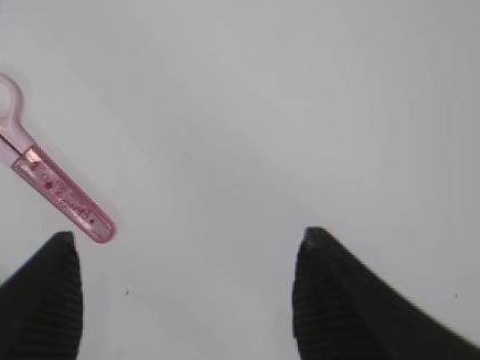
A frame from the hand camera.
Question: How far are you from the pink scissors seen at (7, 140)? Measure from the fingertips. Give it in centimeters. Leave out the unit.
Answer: 22

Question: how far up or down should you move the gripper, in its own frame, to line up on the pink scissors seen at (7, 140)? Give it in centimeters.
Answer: 6 down

